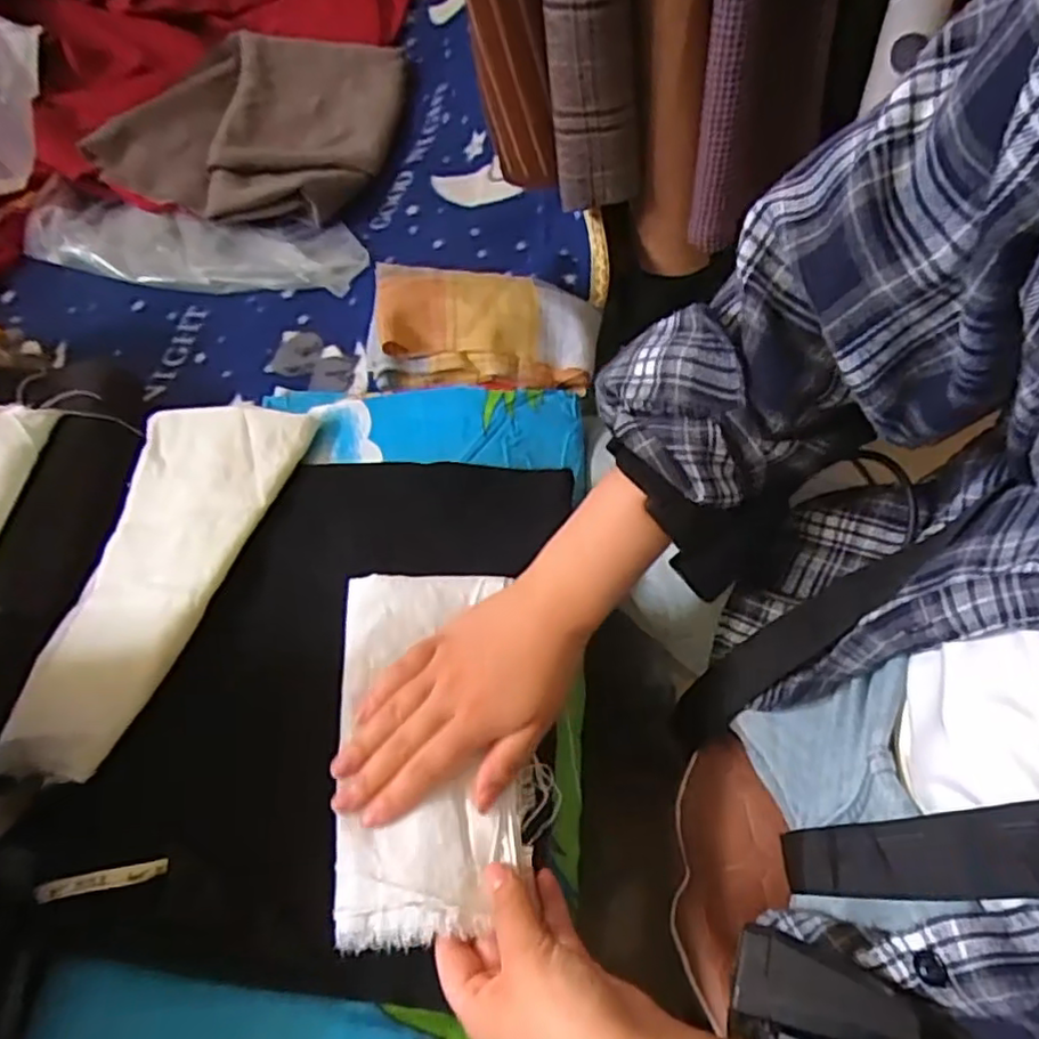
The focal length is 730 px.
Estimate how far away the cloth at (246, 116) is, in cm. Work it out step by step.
Opposite edges: (85, 138), (383, 169)
Actual span ≈ 31.2 cm
Apparent span = √((383 - 85)² + (169 - 138)²) = 300 px
Depth = focal length · actual span / apparent span = 730 · 31.2 / 300 = 75.9 cm
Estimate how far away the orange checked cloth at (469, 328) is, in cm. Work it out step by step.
Opposite edges: (371, 325), (596, 343)
Actual span ≈ 18.0 cm
Apparent span = √((596 - 371)² + (343 - 325)²) = 226 px
Depth = focal length · actual span / apparent span = 730 · 18.0 / 226 = 58.1 cm
